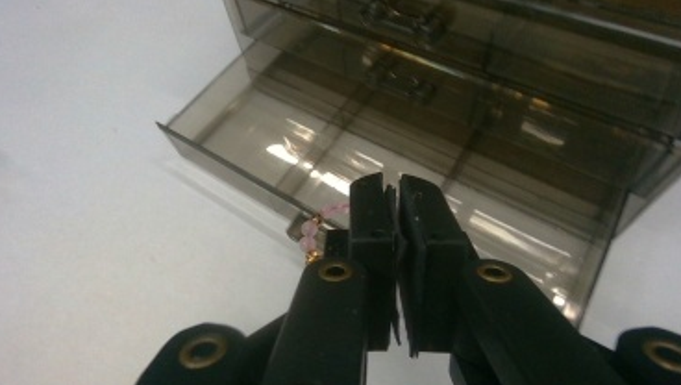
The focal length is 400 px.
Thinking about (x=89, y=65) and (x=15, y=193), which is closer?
(x=15, y=193)

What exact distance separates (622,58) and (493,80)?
0.05 m

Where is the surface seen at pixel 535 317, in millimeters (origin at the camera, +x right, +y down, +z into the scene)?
(29, 19, 60)

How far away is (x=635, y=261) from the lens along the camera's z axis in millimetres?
185

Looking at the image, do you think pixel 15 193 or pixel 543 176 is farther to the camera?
pixel 15 193

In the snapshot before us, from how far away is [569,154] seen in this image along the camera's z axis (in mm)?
166

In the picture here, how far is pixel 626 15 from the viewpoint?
0.12 metres

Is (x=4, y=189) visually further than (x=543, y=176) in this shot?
Yes

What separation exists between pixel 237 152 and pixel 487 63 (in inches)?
5.94

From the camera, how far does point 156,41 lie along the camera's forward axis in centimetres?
31.2

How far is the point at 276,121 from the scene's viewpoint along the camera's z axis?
9.98 inches

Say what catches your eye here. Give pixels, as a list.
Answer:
- small beaded trinket (313, 235)

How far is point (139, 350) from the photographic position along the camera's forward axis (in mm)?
189

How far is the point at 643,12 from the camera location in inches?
4.68

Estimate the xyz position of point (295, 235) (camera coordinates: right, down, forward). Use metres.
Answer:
(-0.021, 0.021, 0.193)

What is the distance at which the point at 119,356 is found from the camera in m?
0.19

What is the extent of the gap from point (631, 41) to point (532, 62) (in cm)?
3.2

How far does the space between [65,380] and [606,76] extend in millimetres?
255
